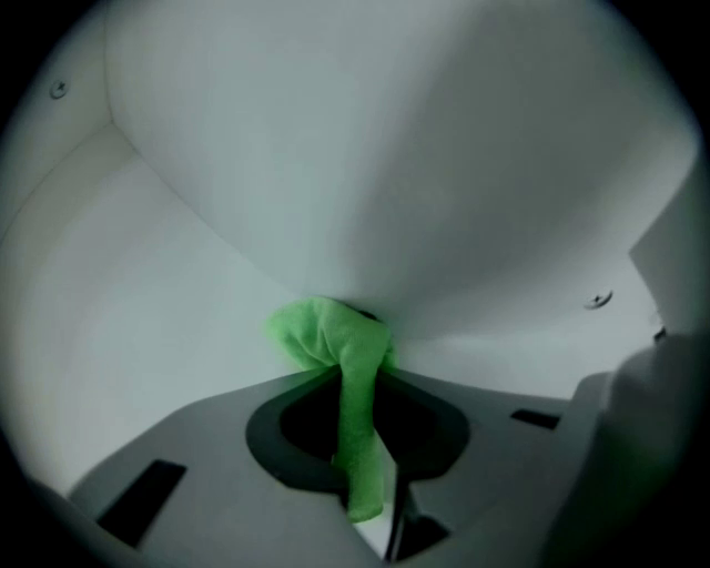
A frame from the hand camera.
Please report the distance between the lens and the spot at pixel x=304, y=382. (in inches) about 3.0 inches
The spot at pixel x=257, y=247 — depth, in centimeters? about 9.8 centimeters
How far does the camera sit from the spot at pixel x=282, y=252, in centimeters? about 9.4 centimeters
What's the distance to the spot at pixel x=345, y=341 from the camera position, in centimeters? about 10.5 centimeters
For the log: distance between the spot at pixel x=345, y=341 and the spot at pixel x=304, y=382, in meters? about 0.038 meters
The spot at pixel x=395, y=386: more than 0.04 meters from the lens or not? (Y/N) Y
